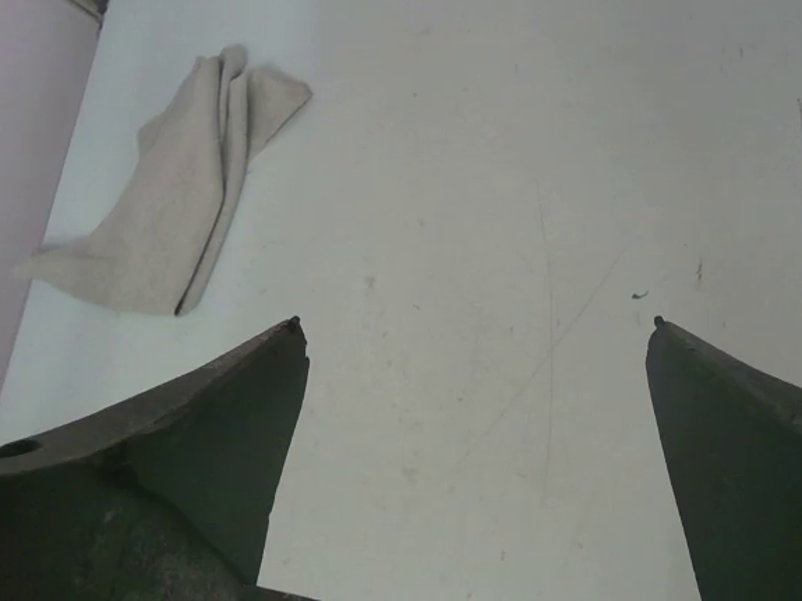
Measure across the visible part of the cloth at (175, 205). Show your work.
True size: about 34.4 cm
Opposite edges: (92, 301), (289, 76)
Apparent size = sqrt((289 - 92)^2 + (301 - 76)^2) = 299 px
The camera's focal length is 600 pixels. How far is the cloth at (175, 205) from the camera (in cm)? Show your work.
Depth = focal length * true size / apparent size = 600 * 34.4 / 299 = 69.0 cm
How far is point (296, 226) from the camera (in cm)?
59.9
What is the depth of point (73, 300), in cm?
70.3
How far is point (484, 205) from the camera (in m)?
0.524
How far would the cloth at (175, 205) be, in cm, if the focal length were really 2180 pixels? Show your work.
Depth = focal length * true size / apparent size = 2180 * 34.4 / 299 = 250.8 cm
